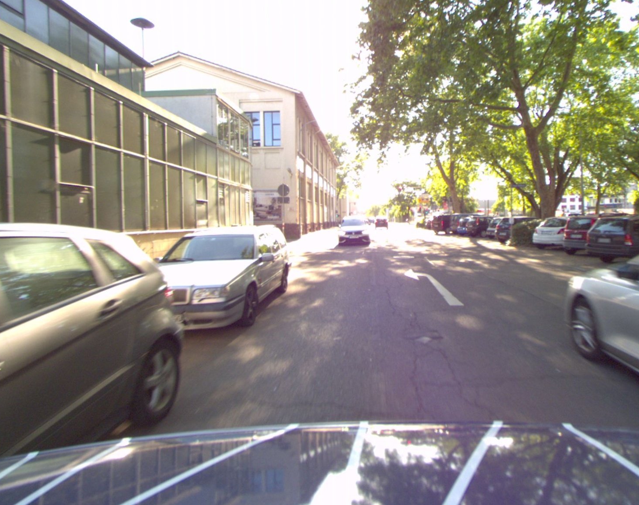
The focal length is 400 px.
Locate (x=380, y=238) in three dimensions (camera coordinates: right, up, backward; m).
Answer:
(4.60, 1.09, -28.60)

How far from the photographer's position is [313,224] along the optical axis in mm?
39361

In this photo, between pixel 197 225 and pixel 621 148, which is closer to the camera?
pixel 197 225

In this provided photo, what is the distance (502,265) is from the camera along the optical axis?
11798mm

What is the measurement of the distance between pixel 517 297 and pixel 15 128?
9.29 meters

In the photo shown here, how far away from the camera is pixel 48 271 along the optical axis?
2653 millimetres

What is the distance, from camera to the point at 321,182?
45.8 m

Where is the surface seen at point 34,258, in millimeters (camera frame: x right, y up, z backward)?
(-1700, -21, -2633)

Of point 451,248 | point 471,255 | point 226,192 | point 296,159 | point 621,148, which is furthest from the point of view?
point 621,148

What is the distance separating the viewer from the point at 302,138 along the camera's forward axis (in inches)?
1362

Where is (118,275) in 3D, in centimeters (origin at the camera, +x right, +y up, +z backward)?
(-150, -16, -324)

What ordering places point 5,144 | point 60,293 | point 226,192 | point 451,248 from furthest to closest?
point 451,248 → point 226,192 → point 5,144 → point 60,293

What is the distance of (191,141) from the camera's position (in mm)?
13387

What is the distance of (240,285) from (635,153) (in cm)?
5836

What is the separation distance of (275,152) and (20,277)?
29.1 metres

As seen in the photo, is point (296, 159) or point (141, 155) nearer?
point (141, 155)

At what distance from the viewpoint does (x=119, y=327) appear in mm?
2928

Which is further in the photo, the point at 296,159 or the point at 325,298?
the point at 296,159

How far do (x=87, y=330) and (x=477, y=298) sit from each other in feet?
21.4

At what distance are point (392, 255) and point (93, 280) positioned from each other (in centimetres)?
1365

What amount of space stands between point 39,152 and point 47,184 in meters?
0.60

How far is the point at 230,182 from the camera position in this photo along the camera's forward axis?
55.7 ft

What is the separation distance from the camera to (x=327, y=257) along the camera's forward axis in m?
17.1
